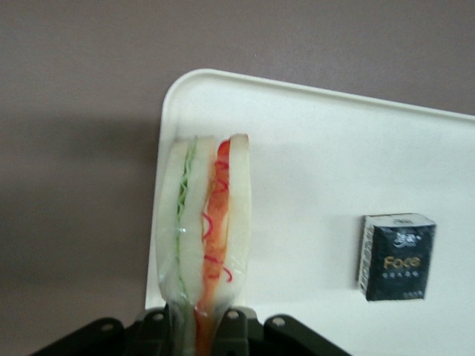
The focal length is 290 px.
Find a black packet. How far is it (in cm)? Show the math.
Pixel: (395, 257)
Opposite edges: (392, 300), (400, 215)
Size in the image = √((400 − 392)² + (300 − 215)²) = 85 px
Actual size ≈ 7.5 cm
Distance = focal length × actual size ÷ size in the image = 290 × 7.5 ÷ 85 = 25.6 cm
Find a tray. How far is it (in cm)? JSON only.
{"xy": [312, 148], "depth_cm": 24.0}
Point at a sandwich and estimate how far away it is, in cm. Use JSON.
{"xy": [204, 231], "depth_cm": 13.5}
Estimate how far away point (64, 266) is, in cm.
24.8
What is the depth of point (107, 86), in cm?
22.3
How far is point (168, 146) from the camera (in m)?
0.228
